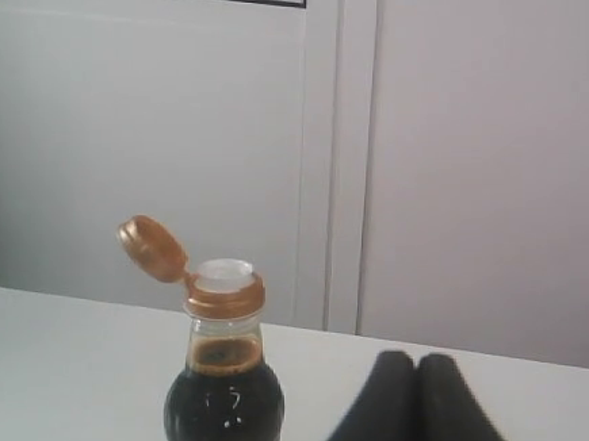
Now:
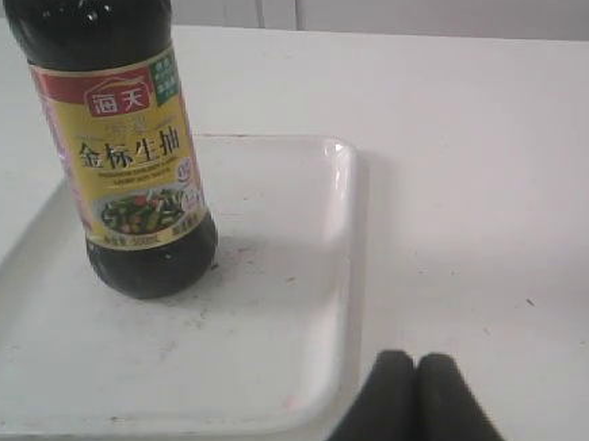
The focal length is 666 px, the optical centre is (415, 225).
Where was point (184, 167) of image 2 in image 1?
out of view
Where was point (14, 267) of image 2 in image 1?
out of view
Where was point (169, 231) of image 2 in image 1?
out of view
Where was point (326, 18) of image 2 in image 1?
[381, 294]
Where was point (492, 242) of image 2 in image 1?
out of view
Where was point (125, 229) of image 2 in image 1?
out of view
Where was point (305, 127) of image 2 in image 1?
out of view
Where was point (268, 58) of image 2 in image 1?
[333, 367]
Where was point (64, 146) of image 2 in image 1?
out of view
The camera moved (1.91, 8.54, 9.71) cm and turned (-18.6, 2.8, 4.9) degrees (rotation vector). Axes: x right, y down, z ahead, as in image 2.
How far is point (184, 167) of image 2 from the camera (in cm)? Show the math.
Same point in image 1: out of view, so can't triangulate
Depth by eye ≈ 33.8 cm
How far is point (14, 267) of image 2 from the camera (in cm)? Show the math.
Same point in image 1: out of view, so can't triangulate
Depth by eye ≈ 37.9 cm
